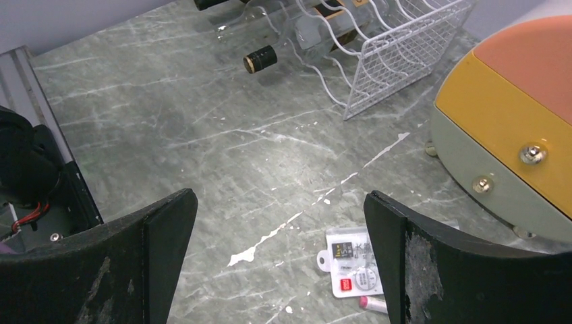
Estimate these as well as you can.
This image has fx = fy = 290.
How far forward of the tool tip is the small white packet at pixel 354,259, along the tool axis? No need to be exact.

Close to 6 cm.

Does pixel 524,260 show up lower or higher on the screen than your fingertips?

Pixel 524,260 is lower in the image.

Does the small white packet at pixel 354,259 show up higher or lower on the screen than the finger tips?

The small white packet at pixel 354,259 is lower in the image.

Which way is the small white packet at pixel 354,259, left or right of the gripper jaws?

Looks like right.

